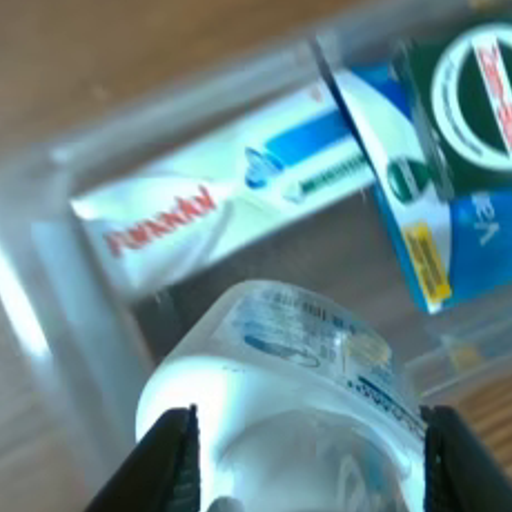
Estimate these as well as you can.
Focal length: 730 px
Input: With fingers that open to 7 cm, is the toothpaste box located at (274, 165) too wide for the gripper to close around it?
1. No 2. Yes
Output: 1
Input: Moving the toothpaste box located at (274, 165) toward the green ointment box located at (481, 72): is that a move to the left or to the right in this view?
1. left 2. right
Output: 2
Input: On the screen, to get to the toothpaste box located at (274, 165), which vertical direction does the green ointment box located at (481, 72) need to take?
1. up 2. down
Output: 2
